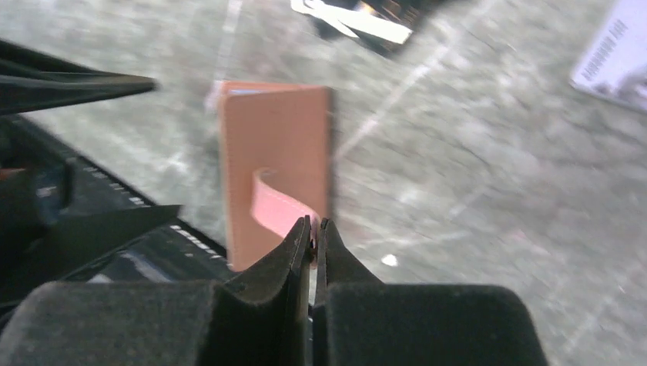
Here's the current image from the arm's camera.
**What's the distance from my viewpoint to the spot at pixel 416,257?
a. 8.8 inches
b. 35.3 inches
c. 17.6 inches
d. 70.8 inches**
a.

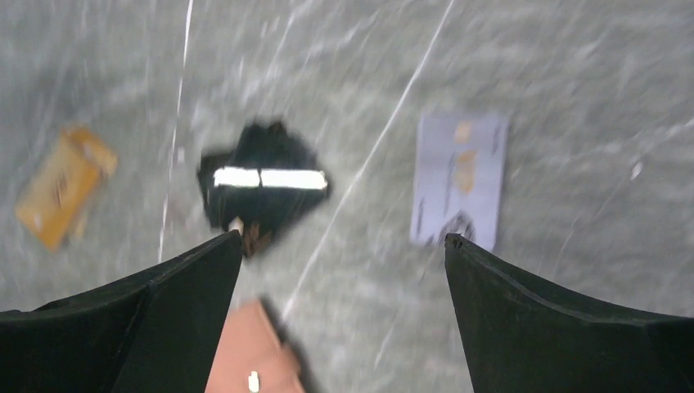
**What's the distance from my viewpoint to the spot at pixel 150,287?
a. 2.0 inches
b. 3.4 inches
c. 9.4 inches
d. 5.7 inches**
b.

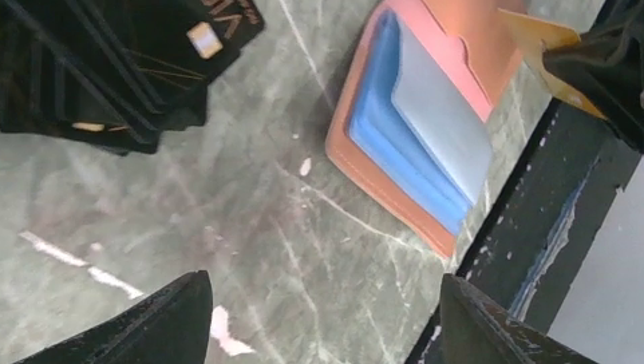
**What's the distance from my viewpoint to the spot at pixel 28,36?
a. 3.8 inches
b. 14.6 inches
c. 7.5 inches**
c.

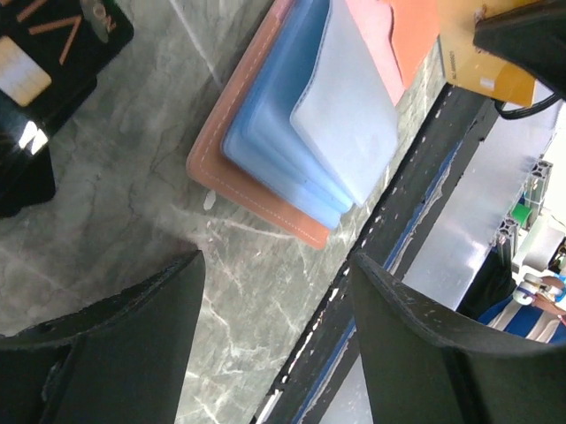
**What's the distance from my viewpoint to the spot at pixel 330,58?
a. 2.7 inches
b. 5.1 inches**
b.

